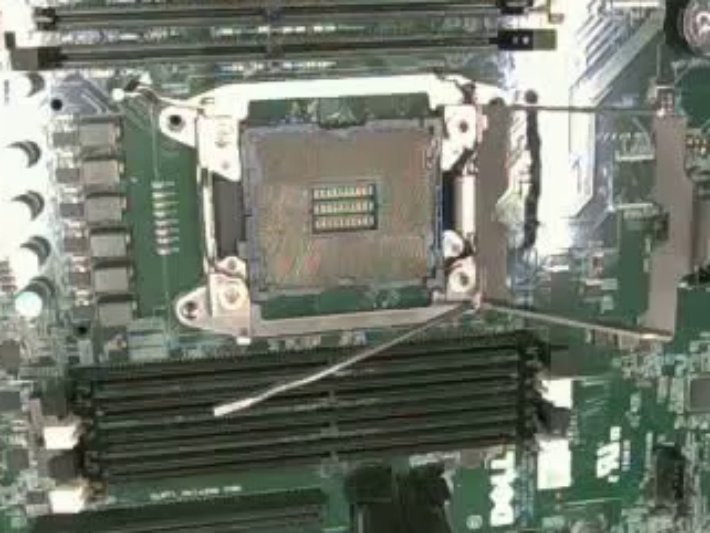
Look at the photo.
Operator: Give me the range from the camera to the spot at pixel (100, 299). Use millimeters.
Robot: 252 mm
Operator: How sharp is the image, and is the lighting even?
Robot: The image is somewhat soft and low in detail, with bright glare on some shiny areas.
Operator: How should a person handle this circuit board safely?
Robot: Hold it by its edges and ground yourself first to avoid static damage.
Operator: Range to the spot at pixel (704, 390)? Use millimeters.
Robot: 294 mm
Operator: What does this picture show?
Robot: It shows a close view from above of a green Dell computer motherboard with an open, empty processor socket, its metal frame and levers, and black memory slots above and below it.
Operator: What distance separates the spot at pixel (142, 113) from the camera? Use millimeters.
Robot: 243 mm
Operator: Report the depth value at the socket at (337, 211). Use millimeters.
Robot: 257 mm
